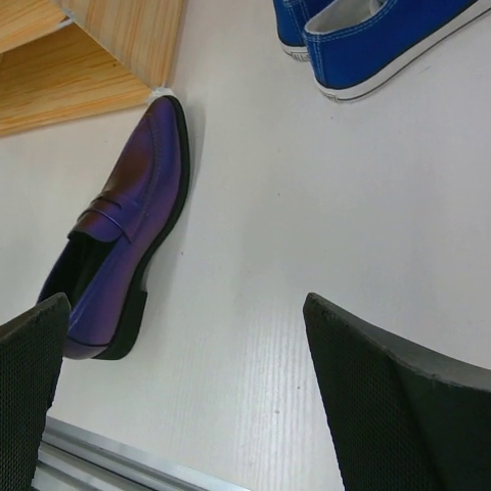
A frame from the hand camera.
<question>From the wrist camera's view, on which side of the gripper, right or left, could another object sit while sharing the blue sneaker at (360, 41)'s side?</question>
<answer>right</answer>
<question>If this photo were rotated 90 degrees counterclockwise, would the purple shoe be above or below the blue sneaker?</question>
<answer>below</answer>
<question>Someone sees this photo reflected in a mirror. Which half, right or left, should they look at to find the purple shoe?</question>
<answer>right</answer>
<question>In a y-up frame laid over the photo, is the y component of the offset vector from the purple shoe toward the blue sneaker negative or positive?</question>
<answer>positive</answer>
